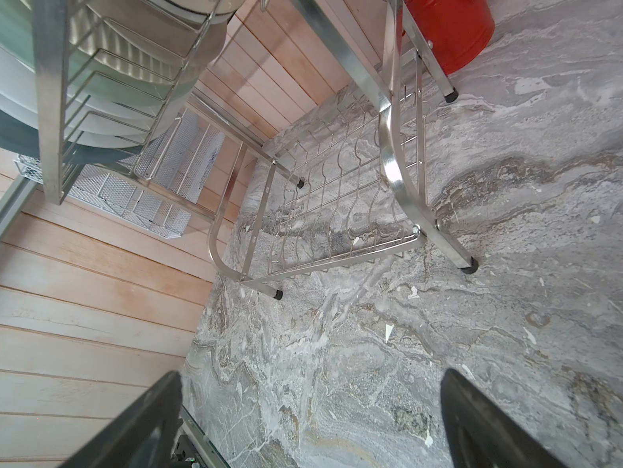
**Question:** Give me the side offset to the red utensil cup at <454, 33>, measured from the fingertips. Measure in meters.
**Answer:** right: 0.189

